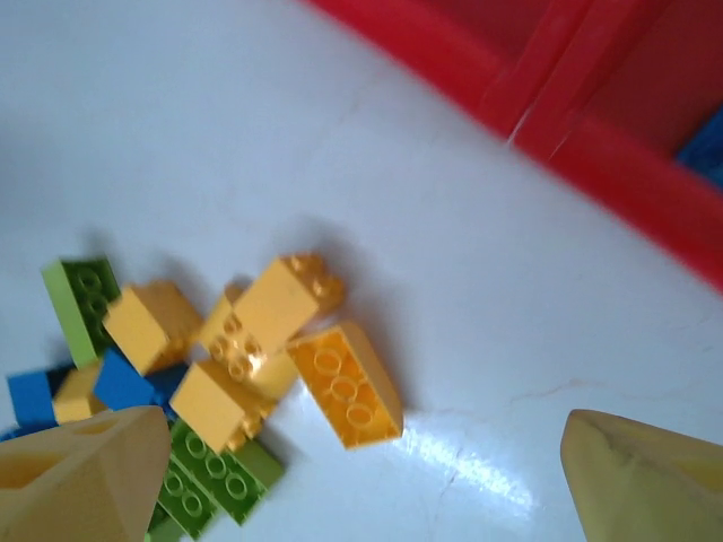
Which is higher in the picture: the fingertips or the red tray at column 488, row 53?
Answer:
The red tray at column 488, row 53
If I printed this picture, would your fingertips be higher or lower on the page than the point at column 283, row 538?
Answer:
Higher
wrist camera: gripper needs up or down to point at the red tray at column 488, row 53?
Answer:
Up
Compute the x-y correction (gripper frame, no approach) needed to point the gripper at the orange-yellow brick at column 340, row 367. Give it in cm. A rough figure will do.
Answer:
1 cm left, 6 cm down
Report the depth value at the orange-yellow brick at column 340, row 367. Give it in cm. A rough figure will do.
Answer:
20 cm
